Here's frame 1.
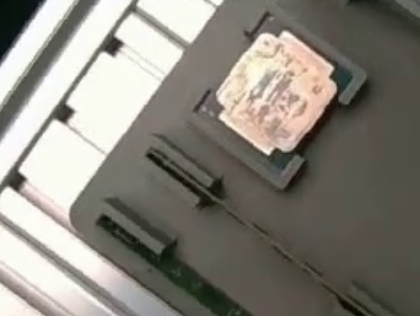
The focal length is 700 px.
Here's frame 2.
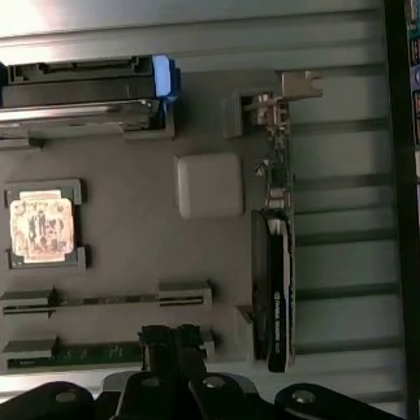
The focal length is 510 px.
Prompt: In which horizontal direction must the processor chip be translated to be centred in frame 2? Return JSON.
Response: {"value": "right"}

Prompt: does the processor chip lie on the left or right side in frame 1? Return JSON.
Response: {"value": "right"}

